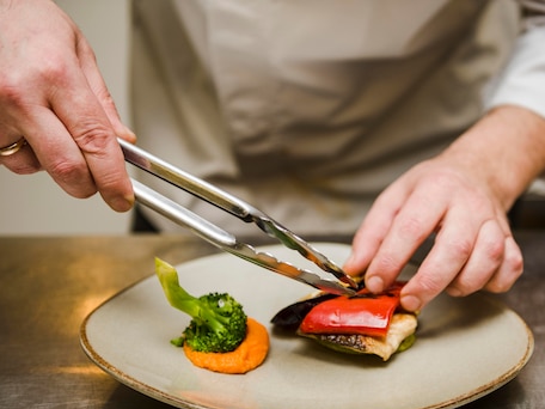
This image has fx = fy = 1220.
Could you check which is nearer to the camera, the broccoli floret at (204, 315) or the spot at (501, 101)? broccoli floret at (204, 315)
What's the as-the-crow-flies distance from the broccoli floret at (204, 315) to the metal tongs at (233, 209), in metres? 0.073
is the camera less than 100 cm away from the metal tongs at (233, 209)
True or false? true
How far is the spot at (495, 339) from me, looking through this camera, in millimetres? 796
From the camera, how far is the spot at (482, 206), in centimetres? 84.4
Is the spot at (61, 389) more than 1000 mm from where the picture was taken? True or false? false
